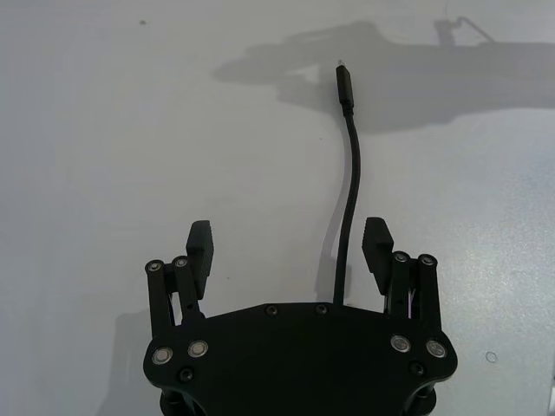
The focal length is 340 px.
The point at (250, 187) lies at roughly 9 in from the camera.
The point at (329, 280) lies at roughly 8 in from the camera.
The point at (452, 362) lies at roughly 4 in from the camera.
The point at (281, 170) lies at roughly 10 in from the camera.
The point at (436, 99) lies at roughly 10 in from the camera.
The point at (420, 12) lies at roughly 12 in from the camera.
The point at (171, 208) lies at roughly 9 in from the camera.
